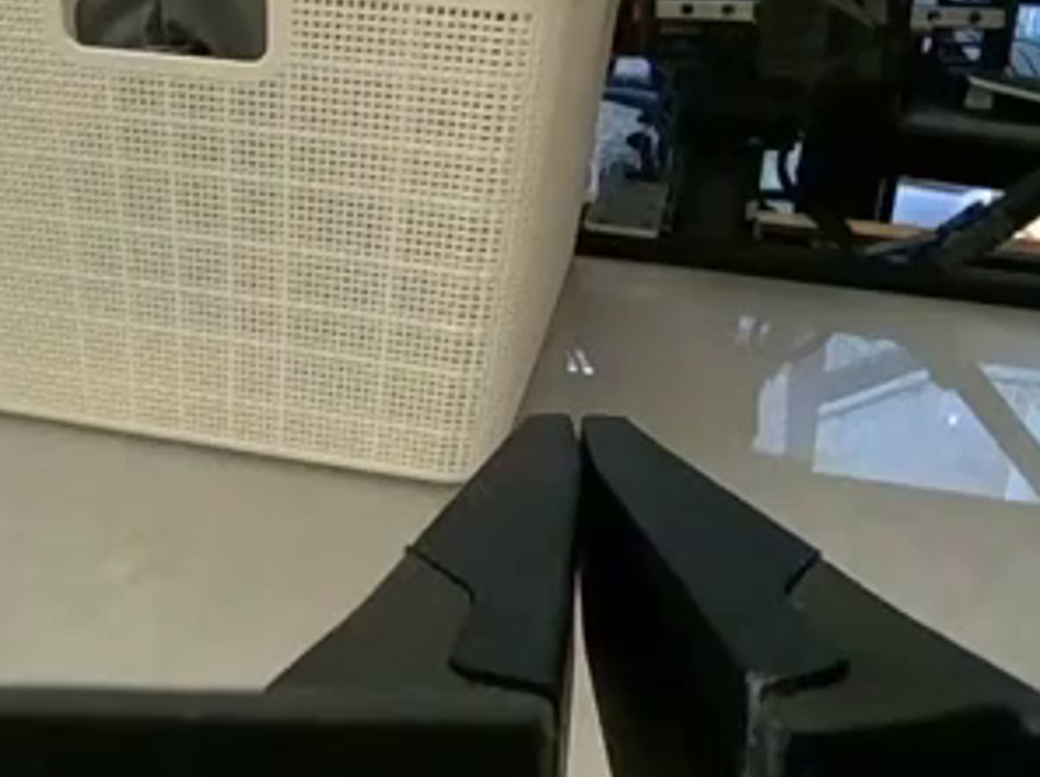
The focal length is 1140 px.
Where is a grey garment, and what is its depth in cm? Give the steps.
Position in the image: (131, 15)
Opposite edges: (72, 10), (264, 26)
Size in pixels = sqrt((264 - 72)^2 + (26 - 10)^2) = 193 px
Physical size: about 7.6 cm
Distance from the camera = focal length * physical size / size in pixels = 1140 * 7.6 / 193 = 44.9 cm
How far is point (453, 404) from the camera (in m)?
0.460
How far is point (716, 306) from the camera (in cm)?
69.2
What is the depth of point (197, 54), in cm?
43.2
